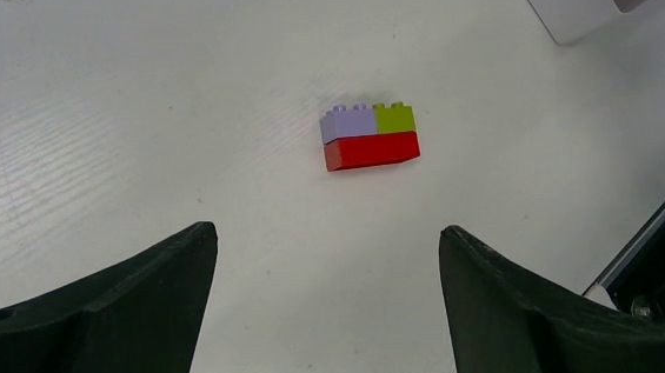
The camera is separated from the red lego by 0.324 m.
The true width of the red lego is 0.021 m.
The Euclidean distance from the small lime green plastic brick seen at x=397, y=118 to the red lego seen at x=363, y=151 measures 0.038 m.
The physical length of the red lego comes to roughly 0.069 m.
